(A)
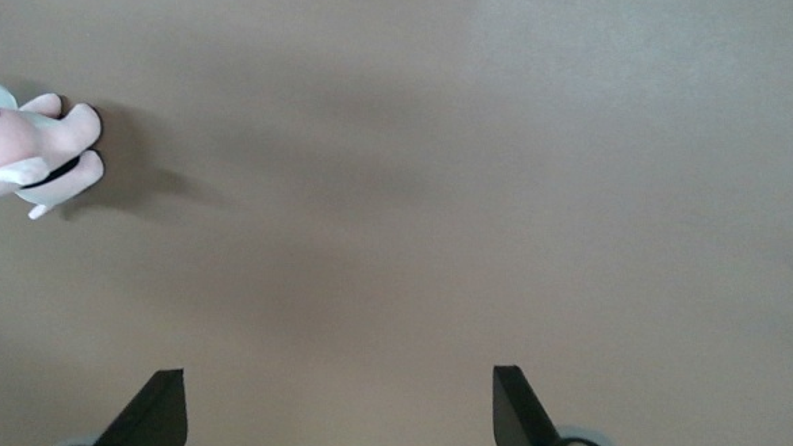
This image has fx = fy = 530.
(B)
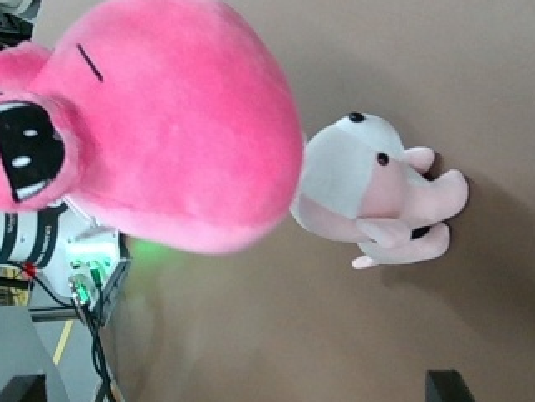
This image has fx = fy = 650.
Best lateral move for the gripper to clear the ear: left.
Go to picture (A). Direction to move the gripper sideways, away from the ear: right.
